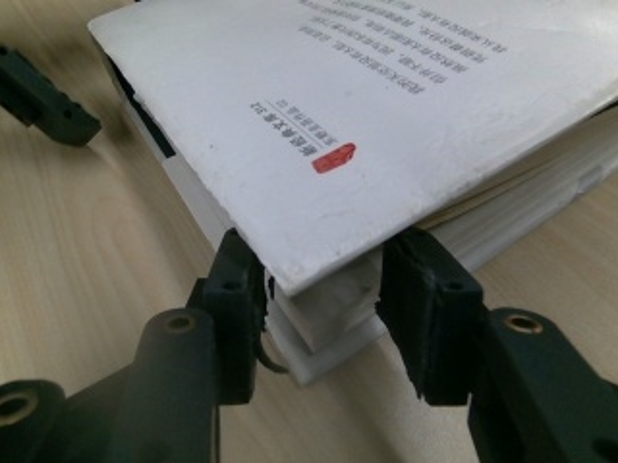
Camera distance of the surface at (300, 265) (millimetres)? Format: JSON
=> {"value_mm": 69}
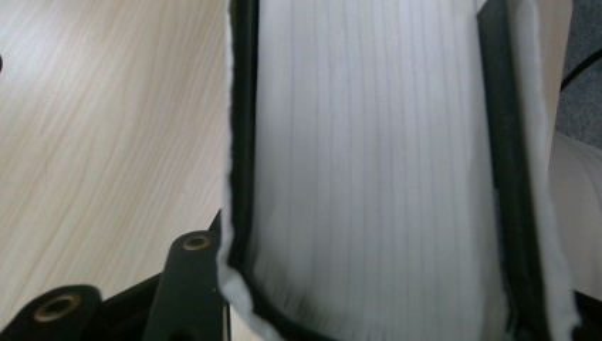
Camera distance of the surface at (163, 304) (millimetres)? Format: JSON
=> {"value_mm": 55}
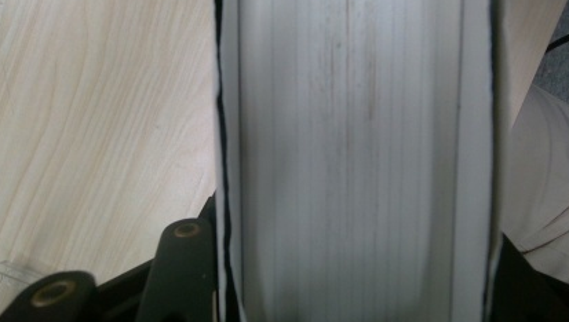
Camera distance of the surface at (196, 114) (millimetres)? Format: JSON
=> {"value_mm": 250}
